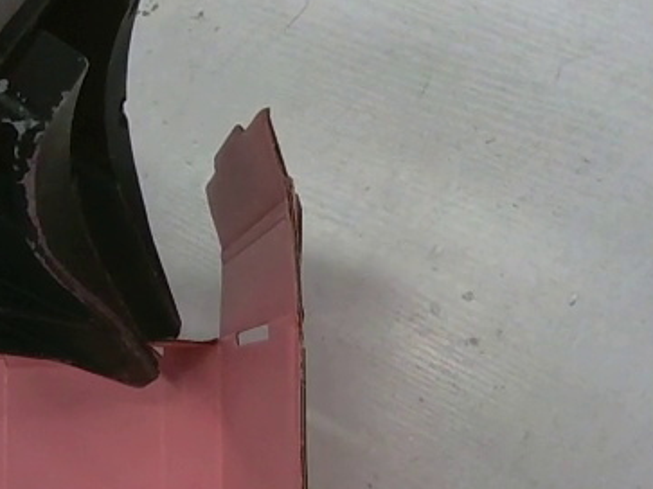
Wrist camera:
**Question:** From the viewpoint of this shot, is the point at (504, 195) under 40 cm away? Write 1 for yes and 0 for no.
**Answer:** 1

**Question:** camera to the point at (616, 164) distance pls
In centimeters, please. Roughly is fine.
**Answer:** roughly 25 cm

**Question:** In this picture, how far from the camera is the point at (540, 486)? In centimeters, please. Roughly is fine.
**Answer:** roughly 24 cm

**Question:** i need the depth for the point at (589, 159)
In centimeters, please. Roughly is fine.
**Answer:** roughly 26 cm

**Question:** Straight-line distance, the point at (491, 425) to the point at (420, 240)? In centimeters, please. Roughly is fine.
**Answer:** roughly 7 cm

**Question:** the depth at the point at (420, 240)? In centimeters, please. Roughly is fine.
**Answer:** roughly 26 cm

